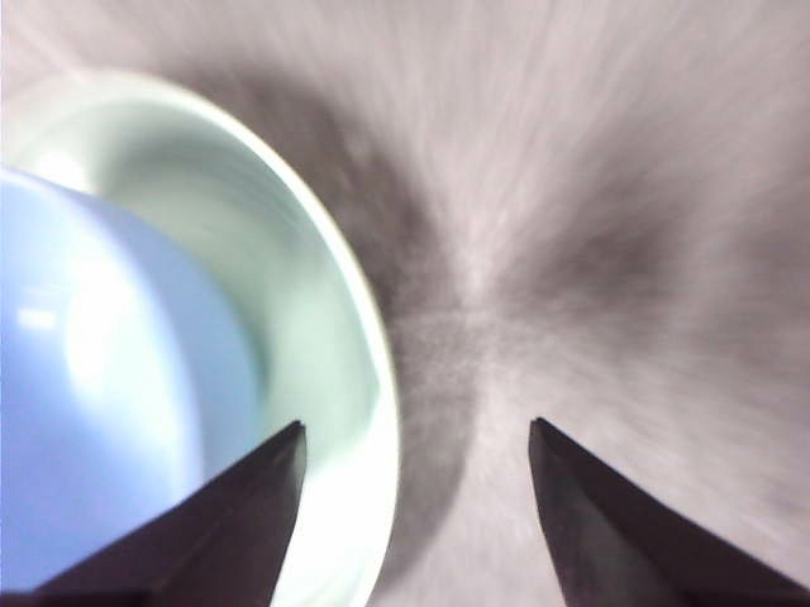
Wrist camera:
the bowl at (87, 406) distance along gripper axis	5.6 cm
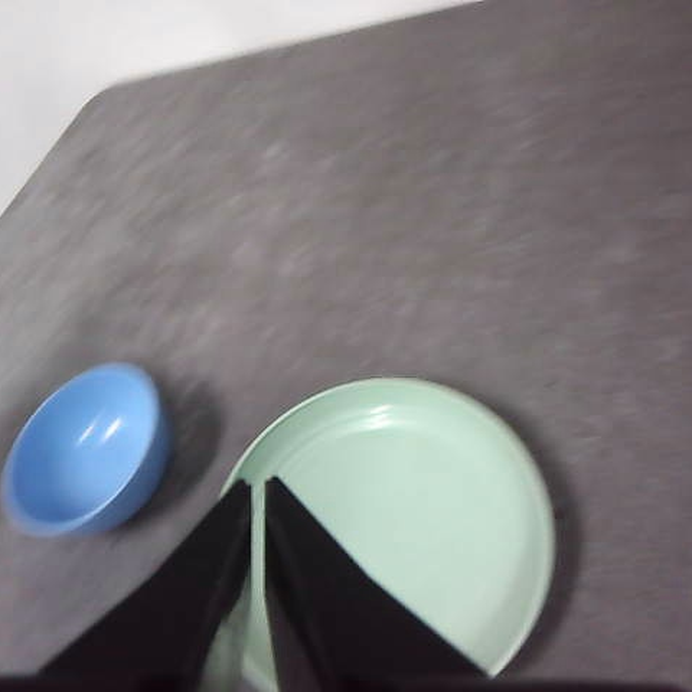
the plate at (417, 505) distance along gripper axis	21.7 cm
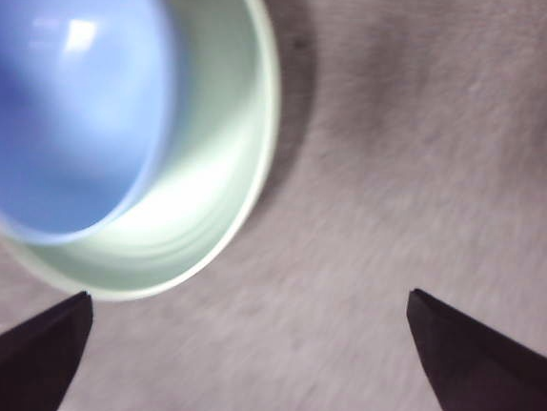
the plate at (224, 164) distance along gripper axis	10.8 cm
